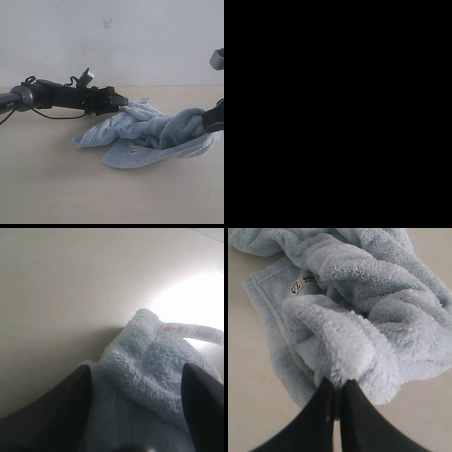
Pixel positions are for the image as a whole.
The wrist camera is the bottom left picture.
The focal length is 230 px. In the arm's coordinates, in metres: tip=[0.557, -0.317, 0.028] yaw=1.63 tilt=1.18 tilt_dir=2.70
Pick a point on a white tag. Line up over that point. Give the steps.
White tag: pixel (193, 331)
Spot straight below the gripper: (134, 392)
Offset right in the picture ≈ 0.041 m
Offset up in the picture ≈ 0.050 m
Picture right, in the arm's axes = (cos(yaw), sin(yaw)) = (cos(1.63), sin(1.63)) = (-0.059, 0.998)
Picture up, in the arm's axes = (-sin(yaw), cos(yaw)) = (-0.998, -0.059)
Move = offset right × picture right + offset up × picture up = 0.041 × (-0.059, 0.998) + 0.050 × (-0.998, -0.059) = (-0.052, 0.038) m
Goal = tip + move = (0.557, -0.317) + (-0.052, 0.038) = (0.505, -0.279) m
Length of the move = √((-0.052)² + 0.038²) = 0.064 m
Lined up to begin with (within 0.02 m)? 0.064 ≥ 0.02, so no
